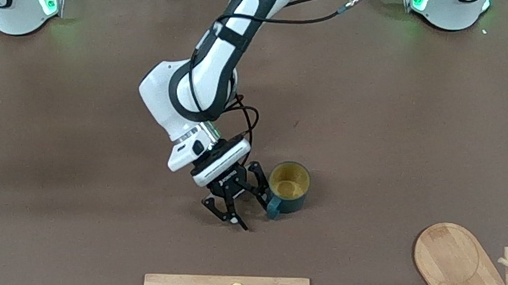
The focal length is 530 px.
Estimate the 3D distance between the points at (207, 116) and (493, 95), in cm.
72.4
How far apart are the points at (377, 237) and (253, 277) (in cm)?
27.2
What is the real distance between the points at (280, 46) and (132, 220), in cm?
54.1
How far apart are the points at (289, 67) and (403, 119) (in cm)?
28.7
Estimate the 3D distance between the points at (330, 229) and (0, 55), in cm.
88.1
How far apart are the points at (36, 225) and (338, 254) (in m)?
0.637
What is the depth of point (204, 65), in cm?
85.7
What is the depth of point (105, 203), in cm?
113.6
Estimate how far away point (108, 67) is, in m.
1.255
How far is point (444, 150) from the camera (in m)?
1.168
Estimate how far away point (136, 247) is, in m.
1.101
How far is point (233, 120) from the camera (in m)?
1.203
